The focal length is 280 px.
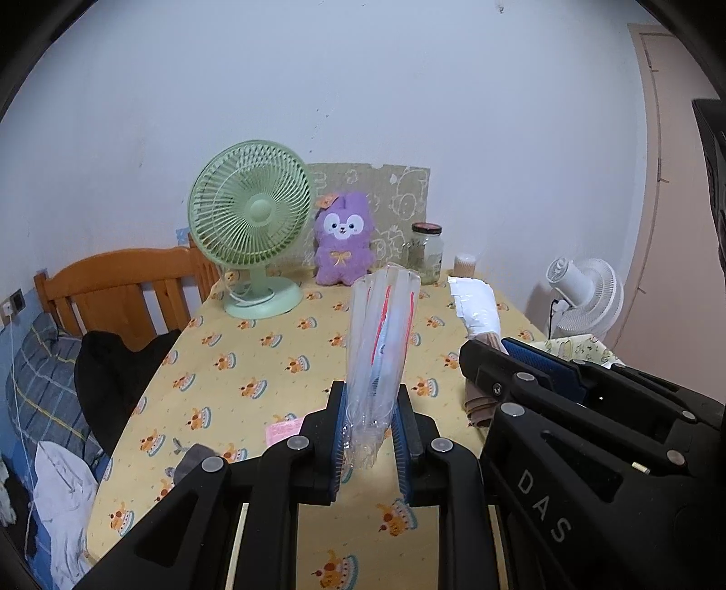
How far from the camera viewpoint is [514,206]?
2.311 feet

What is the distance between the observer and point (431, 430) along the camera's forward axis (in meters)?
0.09

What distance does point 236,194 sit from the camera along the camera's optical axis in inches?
14.03

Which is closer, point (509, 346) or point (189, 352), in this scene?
point (509, 346)

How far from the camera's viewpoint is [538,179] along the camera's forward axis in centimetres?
66.5

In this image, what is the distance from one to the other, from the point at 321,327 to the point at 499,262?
0.61 metres

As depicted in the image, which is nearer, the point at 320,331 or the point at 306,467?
the point at 306,467

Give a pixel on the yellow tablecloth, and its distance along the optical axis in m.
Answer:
[253, 363], 0.395 m

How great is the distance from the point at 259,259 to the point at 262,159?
0.17 m

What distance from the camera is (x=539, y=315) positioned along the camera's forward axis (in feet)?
3.02

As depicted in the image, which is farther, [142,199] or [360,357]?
[142,199]

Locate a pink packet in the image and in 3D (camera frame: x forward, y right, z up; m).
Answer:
[283,430], at (0.286, -0.092, -0.126)

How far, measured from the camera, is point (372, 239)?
2.334 ft

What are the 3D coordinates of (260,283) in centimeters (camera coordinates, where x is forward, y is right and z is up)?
(54.1, -21.7, 6.9)

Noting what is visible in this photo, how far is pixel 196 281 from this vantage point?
26.00 inches

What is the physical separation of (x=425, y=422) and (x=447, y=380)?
306 mm

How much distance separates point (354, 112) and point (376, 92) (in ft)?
0.26

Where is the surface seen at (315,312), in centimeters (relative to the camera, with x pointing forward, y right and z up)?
(53.5, -9.8, 1.0)

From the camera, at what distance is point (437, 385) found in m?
0.37
